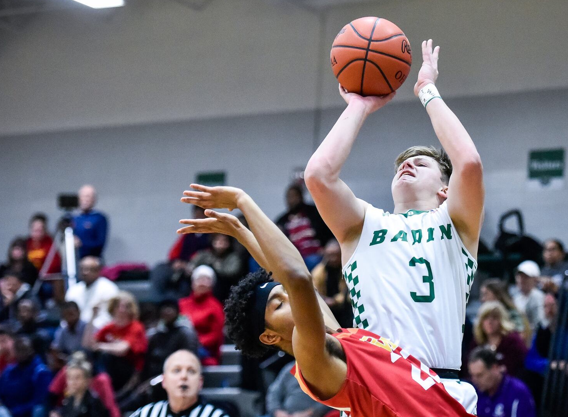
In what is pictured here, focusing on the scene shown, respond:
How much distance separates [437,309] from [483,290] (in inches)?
375

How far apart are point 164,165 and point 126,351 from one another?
35.0ft

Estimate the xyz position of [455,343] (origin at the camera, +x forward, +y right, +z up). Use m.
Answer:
(5.60, 0.63, -0.50)

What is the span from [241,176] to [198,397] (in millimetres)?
15643

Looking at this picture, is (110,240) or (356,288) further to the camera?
(110,240)

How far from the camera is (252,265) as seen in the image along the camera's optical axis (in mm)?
18958

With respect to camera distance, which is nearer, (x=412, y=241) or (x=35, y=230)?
(x=412, y=241)

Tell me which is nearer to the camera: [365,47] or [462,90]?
[365,47]

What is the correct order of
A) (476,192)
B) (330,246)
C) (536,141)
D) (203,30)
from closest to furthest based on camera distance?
(476,192)
(330,246)
(536,141)
(203,30)

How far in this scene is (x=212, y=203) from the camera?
543cm

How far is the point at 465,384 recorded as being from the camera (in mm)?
5648

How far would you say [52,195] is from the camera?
28082 mm

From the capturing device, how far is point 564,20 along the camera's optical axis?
21521 mm

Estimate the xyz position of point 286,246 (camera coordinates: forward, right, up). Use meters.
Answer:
(4.92, 0.01, -0.12)

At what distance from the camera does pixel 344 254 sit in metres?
5.95

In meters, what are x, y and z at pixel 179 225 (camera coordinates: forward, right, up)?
(26.33, -1.82, -0.30)

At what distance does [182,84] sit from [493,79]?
6.28 m

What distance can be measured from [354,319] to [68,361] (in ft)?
34.4

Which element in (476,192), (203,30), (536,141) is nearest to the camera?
(476,192)

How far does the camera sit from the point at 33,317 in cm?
1890

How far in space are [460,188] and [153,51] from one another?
21.5m

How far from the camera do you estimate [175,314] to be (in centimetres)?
1604

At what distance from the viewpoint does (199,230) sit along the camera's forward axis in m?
5.95
